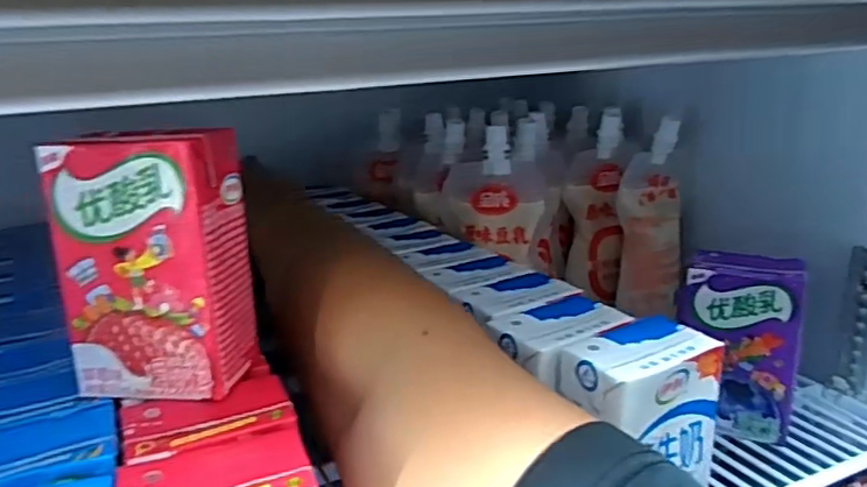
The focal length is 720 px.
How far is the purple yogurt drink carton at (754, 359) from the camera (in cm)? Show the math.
Endpoints: (741, 254), (741, 439)
Real size ≈ 11.5 cm
Size in pixels = 439 - 254 = 185 px
Depth = focal length * real size / size in pixels = 720 * 11.5 / 185 = 44.8 cm
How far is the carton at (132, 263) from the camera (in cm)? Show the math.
Endpoints: (146, 131), (146, 398)
Real size ≈ 11.2 cm
Size in pixels = 398 - 131 = 267 px
Depth = focal length * real size / size in pixels = 720 * 11.2 / 267 = 30.2 cm
